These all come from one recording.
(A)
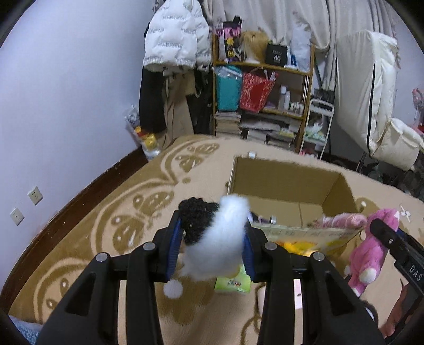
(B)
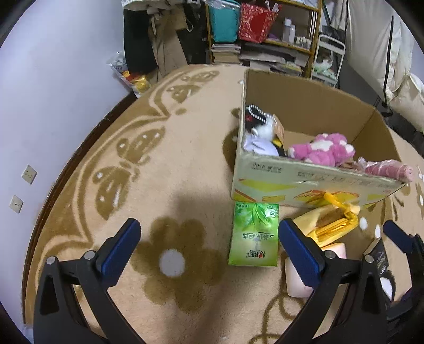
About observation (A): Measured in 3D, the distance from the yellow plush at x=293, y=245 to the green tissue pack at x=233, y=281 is 0.109 m.
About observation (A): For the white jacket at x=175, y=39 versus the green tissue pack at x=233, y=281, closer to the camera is the green tissue pack.
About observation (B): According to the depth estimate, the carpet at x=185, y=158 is 0.252 m from the camera.
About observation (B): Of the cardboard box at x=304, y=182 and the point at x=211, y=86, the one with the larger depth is the point at x=211, y=86.
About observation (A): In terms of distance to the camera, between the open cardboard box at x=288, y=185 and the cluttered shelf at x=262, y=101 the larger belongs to the cluttered shelf.
